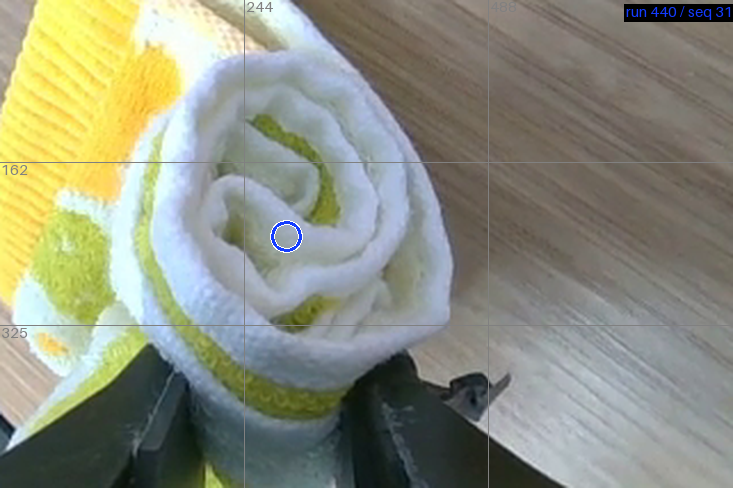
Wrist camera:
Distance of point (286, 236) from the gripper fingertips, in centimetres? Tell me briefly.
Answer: 4.0 centimetres away.
